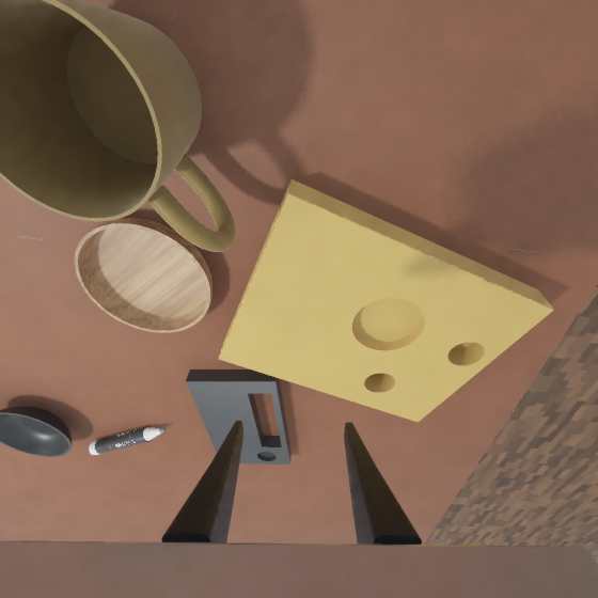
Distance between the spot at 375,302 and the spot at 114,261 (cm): 17.9
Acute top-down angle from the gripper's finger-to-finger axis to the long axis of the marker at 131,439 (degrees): 27
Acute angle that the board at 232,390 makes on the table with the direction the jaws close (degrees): 85
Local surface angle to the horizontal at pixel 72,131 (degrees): 85
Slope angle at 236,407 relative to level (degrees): 0
